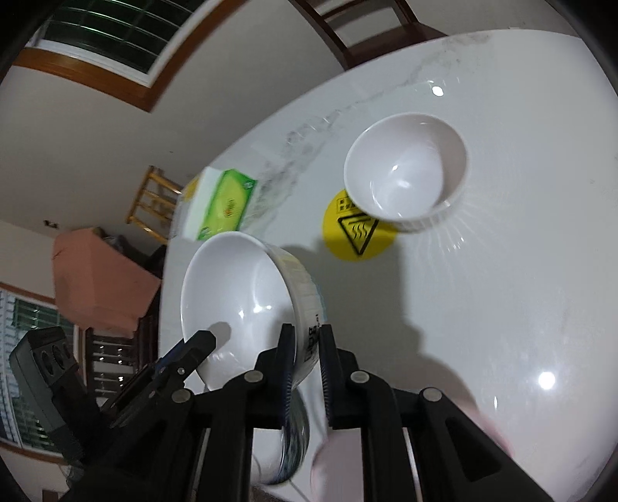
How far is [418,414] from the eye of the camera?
0.06m

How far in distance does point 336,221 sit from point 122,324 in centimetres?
234.5

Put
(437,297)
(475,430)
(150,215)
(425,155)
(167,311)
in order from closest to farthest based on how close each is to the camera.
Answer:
1. (475,430)
2. (437,297)
3. (425,155)
4. (167,311)
5. (150,215)

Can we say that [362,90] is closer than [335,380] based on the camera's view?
No

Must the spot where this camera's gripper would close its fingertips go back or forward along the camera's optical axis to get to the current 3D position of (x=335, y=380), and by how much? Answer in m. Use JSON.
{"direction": "back", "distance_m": 0.052}

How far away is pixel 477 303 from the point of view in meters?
0.17

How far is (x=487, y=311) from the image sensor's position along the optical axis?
157mm

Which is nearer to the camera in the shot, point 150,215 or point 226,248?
point 226,248

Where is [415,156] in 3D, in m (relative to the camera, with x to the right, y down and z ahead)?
(0.121, -0.121, 0.221)

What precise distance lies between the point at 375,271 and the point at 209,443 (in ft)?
0.71

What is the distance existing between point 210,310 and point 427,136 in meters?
0.25

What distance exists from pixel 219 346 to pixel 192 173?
4.578 ft

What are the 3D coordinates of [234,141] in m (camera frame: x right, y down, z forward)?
(-0.370, -0.658, 1.083)

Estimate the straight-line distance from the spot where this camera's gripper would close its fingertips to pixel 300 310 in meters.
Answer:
0.02

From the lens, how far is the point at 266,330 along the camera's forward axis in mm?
182

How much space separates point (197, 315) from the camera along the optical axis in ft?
0.57

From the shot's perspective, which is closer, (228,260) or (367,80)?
(228,260)

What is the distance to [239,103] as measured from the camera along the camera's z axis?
2.838 feet

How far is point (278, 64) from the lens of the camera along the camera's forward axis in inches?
27.47

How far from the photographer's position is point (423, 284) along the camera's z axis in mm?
201

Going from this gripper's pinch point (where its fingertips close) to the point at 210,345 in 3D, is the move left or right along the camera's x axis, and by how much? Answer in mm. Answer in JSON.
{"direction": "left", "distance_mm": 72}

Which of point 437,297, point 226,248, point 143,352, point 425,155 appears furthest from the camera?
point 143,352

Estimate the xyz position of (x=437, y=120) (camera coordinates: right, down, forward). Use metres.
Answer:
(0.118, -0.131, 0.158)

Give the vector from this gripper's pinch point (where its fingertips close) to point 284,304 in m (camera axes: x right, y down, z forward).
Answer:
(-0.016, -0.009, 0.046)

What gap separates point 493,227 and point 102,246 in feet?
7.75

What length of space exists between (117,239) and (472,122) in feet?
8.26

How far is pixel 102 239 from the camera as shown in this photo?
1569 millimetres
